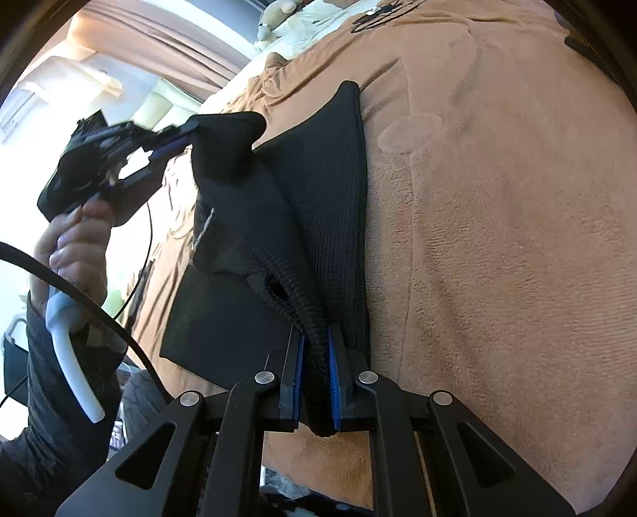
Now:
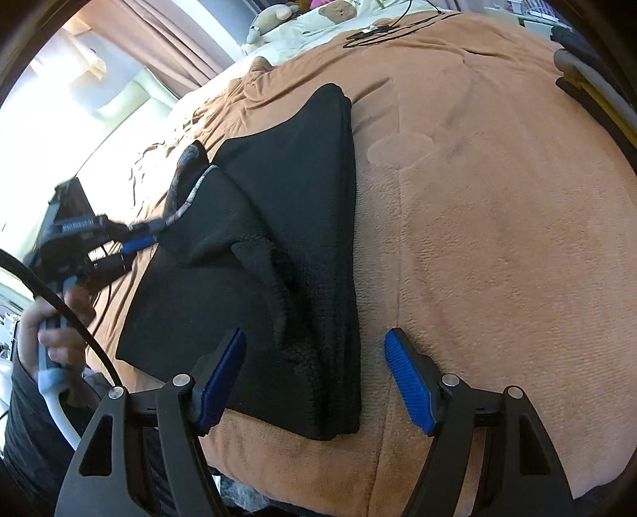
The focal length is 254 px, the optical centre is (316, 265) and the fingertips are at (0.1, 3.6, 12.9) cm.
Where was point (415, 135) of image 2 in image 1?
[424, 115]
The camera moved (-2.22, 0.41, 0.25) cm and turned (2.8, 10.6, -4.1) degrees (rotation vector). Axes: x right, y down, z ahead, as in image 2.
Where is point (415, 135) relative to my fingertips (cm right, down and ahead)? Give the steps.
In image 1: (424, 115)
Lens distortion: too large to triangulate
Depth by eye ≈ 20.0 cm
Right of the camera ≈ 9.2 cm
Down from the camera ≈ -12.1 cm
From the fingertips = (right, down, depth) - fingertips = (9.2, -12.1, 20.0) - (0.1, 3.6, 12.9) = (9.1, -15.7, 7.1) cm
If I closed now, would that point be between the fingertips? no
